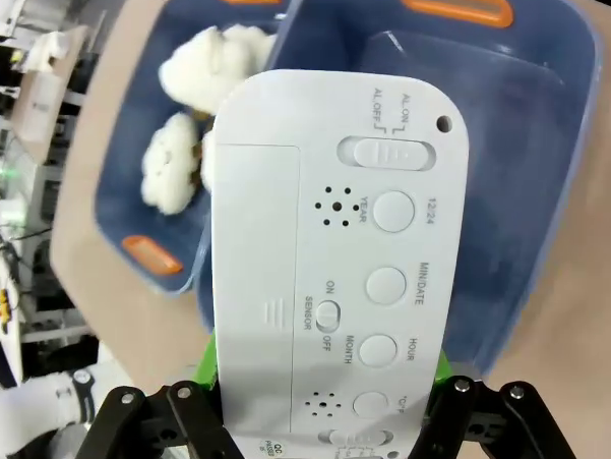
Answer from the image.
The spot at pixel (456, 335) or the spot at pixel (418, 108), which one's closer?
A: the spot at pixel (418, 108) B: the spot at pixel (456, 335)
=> A
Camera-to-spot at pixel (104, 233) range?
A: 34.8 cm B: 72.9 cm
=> A
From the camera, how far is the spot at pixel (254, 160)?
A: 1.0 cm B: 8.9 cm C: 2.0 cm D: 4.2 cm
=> B
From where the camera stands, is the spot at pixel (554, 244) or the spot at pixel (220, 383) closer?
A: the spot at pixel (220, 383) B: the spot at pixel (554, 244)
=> A
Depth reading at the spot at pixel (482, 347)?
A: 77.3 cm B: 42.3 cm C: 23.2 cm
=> C
